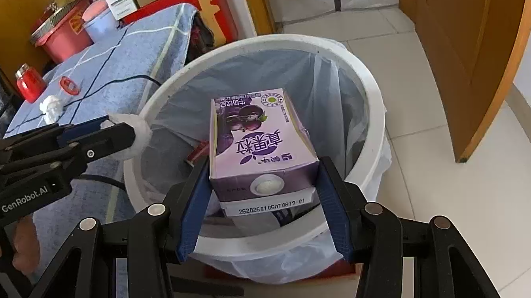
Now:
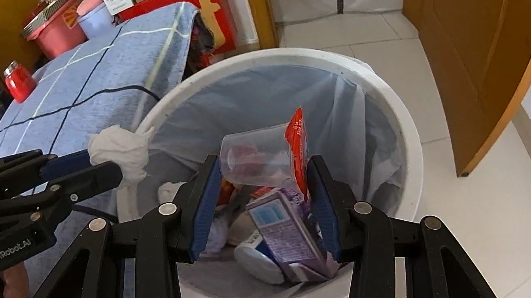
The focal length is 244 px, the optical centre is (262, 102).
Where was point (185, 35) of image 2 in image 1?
[186, 33]
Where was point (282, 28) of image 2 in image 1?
[282, 27]
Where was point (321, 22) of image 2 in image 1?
[319, 20]
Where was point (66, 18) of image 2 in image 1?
[72, 24]
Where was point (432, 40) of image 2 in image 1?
[427, 32]
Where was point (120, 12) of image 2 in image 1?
[124, 17]
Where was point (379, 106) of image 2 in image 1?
[350, 77]
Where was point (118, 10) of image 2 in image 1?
[123, 14]
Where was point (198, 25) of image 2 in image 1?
[198, 25]
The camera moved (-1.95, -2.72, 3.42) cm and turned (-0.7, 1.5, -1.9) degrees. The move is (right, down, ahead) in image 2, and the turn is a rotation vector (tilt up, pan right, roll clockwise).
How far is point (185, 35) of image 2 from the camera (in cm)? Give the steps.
Same point in image 1: (186, 33)
Lens distortion: small
Corrected for the turn = (186, 33) rotated by (0.7, -1.5, 1.9) degrees = (181, 27)
Disparity in y = 27 − 35 = -8 px, too small to triangulate
Estimated depth ≈ 39.0 cm
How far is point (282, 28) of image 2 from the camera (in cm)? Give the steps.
Same point in image 1: (282, 27)
Lens distortion: small
Corrected for the turn = (282, 27) rotated by (0.7, -1.5, 1.9) degrees = (278, 24)
Disparity in x = 278 − 282 = -4 px, too small to triangulate
Estimated depth ≈ 130.7 cm
